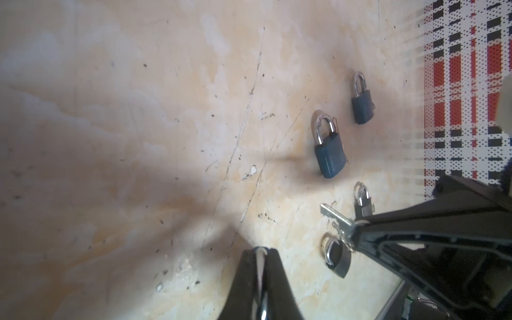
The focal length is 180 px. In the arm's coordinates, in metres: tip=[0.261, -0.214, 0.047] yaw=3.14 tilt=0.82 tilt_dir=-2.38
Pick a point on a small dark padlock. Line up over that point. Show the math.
Small dark padlock: at (363, 107)
Spot straight below the gripper: (222, 239)
Gap right in the picture ≈ 0.193 m
Gap up in the picture ≈ 0.122 m
Picture right, in the arm's axes = (cos(yaw), sin(yaw)) = (cos(3.14), sin(3.14)) = (-1.000, 0.002)
Picture up, in the arm's axes = (-sin(yaw), cos(yaw)) = (-0.002, -1.000)
Move = gap right × picture right + gap up × picture up = 0.193 × (-1.000, 0.002) + 0.122 × (-0.002, -1.000) = (-0.193, -0.122) m
Target = tip + move = (0.261, -0.214) + (-0.193, -0.122) = (0.068, -0.336) m
Distance to move = √((-0.193)² + (-0.122)²) = 0.228 m
Already lined up (within 0.02 m)? 0.228 ≥ 0.02, so no
